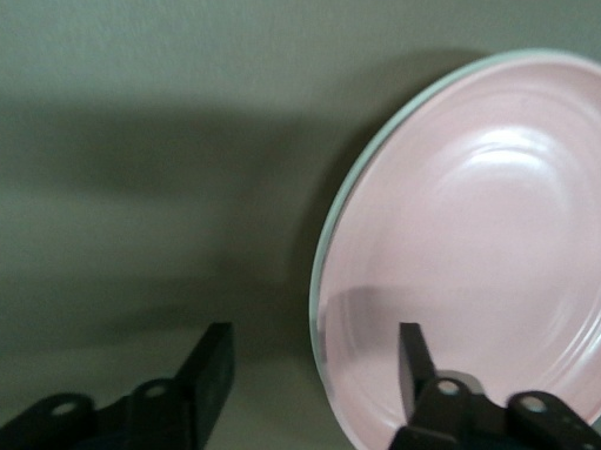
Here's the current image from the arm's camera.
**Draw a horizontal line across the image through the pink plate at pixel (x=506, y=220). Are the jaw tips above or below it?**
Below.

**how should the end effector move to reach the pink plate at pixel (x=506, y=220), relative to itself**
8.7 centimeters right / 3.5 centimeters up / 5.5 centimeters forward.

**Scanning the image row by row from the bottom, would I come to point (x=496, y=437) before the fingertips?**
Yes.

